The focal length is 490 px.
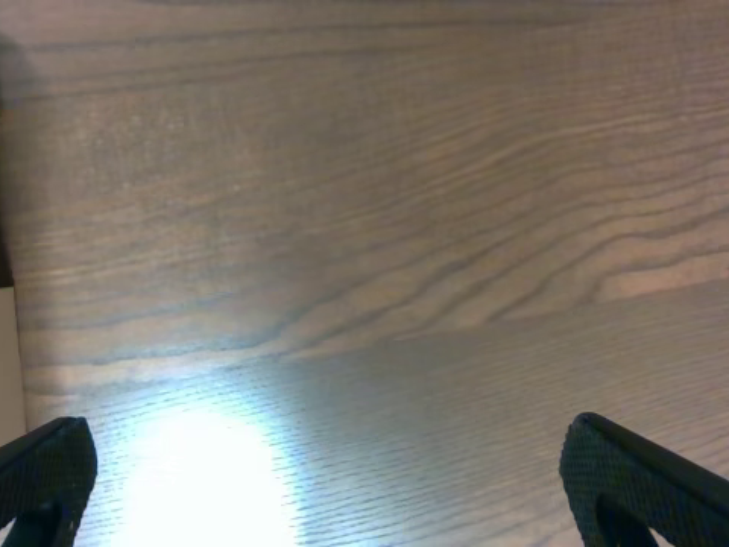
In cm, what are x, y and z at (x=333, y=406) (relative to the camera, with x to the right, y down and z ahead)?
(-2.2, 9.2, 34.2)

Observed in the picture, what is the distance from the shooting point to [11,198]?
0.299m

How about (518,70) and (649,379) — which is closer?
(518,70)

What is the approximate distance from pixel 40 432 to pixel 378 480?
0.304 m

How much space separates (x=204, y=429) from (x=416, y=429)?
14.8cm

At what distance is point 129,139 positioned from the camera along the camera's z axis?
0.307 m

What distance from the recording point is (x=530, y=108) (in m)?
0.344

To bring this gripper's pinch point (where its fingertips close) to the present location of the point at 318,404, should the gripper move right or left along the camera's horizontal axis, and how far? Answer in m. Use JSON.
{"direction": "left", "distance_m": 0.025}

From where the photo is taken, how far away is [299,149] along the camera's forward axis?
1.062 feet

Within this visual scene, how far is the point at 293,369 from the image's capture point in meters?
0.336

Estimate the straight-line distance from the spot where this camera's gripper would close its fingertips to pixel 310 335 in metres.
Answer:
0.243

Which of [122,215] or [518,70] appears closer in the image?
[122,215]

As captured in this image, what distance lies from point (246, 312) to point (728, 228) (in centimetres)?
34.9

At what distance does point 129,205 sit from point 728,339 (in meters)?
0.436

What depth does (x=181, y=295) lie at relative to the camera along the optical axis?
0.320 m

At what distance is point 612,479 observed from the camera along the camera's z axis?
80 millimetres

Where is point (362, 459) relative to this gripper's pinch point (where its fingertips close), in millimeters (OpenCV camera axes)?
(6, 97, 254)

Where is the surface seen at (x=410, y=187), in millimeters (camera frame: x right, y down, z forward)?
(30, -58, 337)

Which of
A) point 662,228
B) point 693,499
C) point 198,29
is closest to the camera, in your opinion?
point 693,499

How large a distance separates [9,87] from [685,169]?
0.460 m

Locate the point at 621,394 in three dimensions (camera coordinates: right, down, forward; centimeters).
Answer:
(18.6, 8.8, 37.3)

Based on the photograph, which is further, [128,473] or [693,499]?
[128,473]

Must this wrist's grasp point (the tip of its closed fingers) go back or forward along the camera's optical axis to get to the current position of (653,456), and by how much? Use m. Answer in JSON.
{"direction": "back", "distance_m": 0.017}

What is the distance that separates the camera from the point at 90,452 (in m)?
0.092

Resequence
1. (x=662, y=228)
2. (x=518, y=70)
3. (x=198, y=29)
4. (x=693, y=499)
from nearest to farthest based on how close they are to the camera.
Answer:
(x=693, y=499) → (x=198, y=29) → (x=518, y=70) → (x=662, y=228)

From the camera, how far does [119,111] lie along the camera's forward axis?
0.304 meters

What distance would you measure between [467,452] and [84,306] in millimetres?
283
